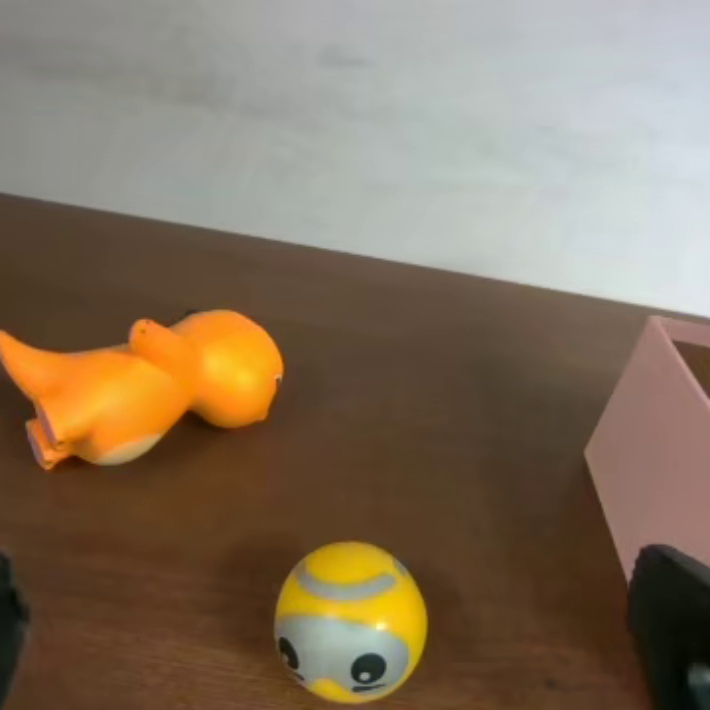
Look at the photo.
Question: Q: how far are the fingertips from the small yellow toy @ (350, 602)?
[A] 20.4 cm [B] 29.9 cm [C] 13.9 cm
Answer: C

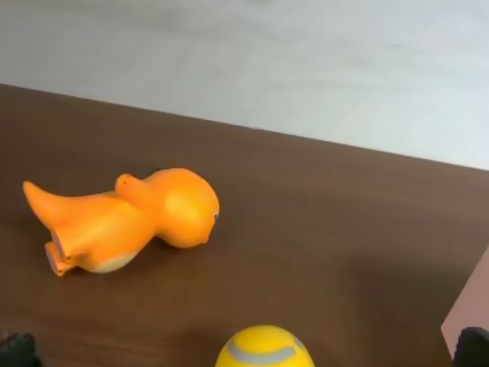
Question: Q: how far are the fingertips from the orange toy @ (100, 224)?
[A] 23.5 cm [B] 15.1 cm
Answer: A

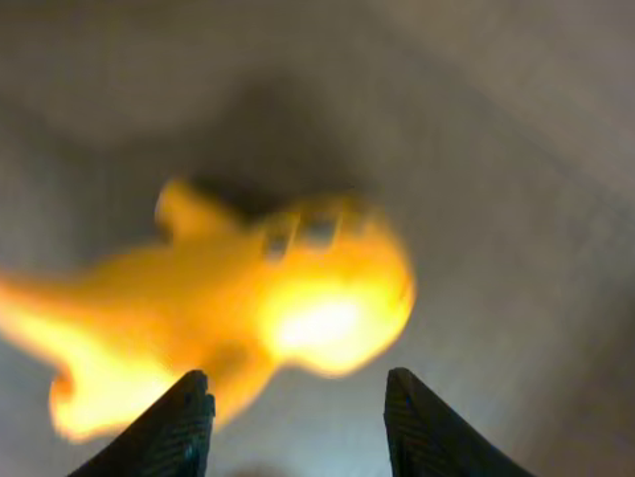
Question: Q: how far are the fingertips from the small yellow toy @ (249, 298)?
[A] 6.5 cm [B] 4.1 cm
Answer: A

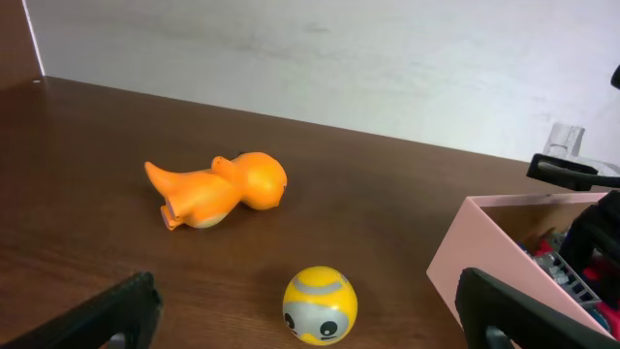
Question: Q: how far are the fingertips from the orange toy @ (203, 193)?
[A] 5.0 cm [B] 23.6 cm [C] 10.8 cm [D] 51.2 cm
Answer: B

